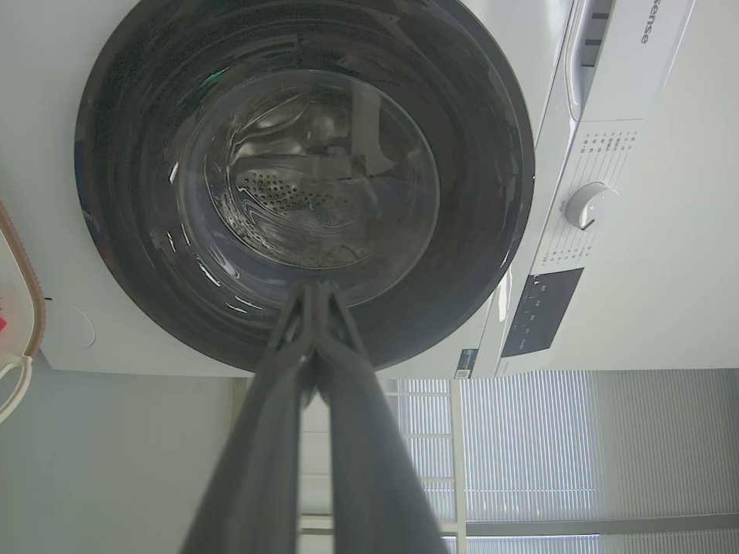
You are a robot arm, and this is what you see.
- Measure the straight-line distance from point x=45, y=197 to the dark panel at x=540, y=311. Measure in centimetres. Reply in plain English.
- Measured point to point, point x=45, y=197 and the dark panel at x=540, y=311 are 67.0 centimetres apart.
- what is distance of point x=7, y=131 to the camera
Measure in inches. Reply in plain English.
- Relative to the camera, point x=7, y=131 sits at a depth of 14.3 inches.
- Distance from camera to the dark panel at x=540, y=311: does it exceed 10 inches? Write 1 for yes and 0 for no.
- 1
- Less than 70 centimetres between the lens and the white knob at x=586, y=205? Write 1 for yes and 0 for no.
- 1
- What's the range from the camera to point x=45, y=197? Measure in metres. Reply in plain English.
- The z-distance from the camera to point x=45, y=197 is 0.409 metres.
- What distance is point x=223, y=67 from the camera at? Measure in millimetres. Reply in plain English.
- From the lens, point x=223, y=67 is about 342 millimetres away.
